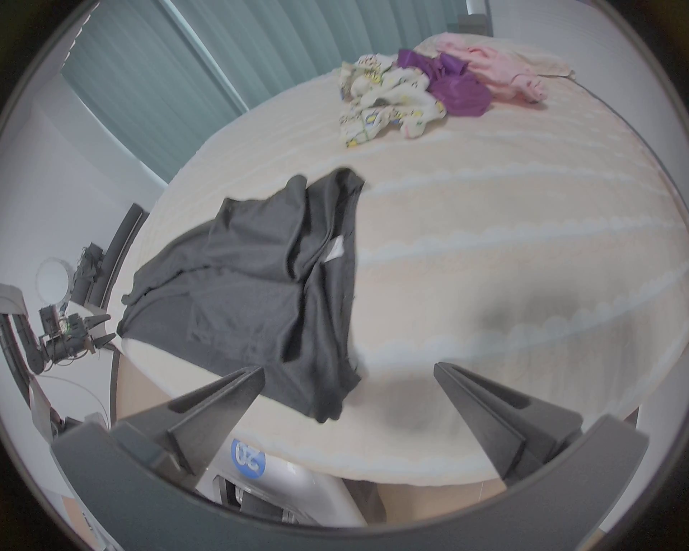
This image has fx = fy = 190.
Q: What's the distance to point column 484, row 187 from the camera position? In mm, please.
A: 138mm.
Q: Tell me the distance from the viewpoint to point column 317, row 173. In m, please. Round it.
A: 0.22m.
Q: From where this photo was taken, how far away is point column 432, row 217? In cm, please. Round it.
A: 14cm.
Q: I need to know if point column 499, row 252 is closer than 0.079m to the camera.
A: No.
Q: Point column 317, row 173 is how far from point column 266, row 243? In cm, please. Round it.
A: 12cm.
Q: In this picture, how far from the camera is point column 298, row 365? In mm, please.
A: 121mm.
